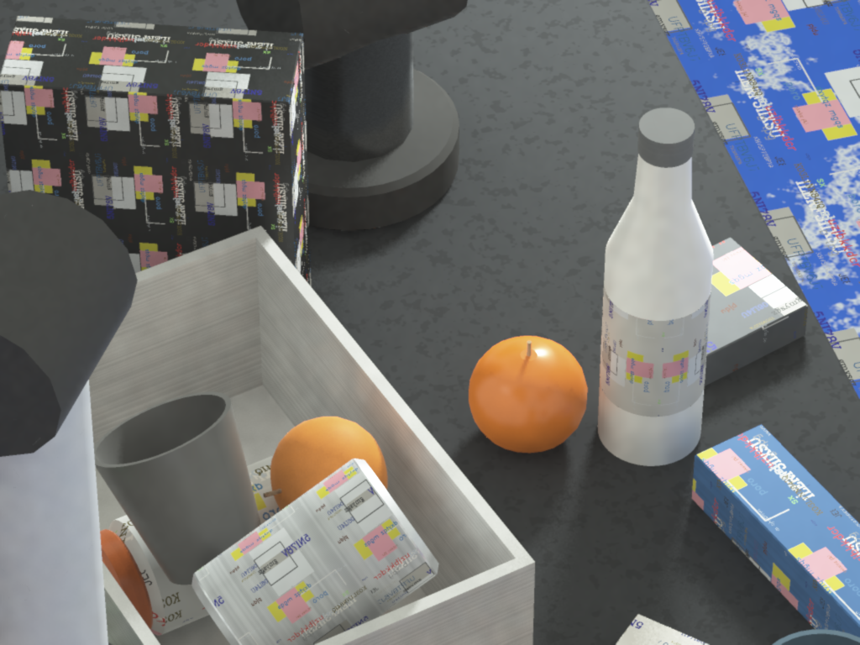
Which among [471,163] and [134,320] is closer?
[134,320]

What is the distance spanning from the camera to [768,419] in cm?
210.4

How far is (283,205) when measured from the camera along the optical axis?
2.047 m

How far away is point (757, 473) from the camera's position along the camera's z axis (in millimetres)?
2021

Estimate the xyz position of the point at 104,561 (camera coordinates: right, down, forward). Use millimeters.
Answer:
(-174, 128, 1934)

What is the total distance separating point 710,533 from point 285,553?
0.308 m

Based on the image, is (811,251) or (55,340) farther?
(811,251)

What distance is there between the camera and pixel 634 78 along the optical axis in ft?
7.647

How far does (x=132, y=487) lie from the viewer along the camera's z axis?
6.131 feet

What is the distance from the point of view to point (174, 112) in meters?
2.008

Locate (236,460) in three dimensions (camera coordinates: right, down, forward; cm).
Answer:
(-10.1, 7.2, 188.4)

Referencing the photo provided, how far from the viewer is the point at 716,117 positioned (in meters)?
3.687

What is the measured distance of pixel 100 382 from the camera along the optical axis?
6.719 feet

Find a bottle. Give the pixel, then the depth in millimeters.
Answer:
[656,304], 1989 millimeters

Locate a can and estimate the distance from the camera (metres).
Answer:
[317, 565], 1.831 metres

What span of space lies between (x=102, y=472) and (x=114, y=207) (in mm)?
234

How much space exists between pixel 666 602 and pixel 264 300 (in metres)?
0.289

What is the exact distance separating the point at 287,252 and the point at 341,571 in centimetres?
29.5

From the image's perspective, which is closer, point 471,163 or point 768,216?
point 471,163
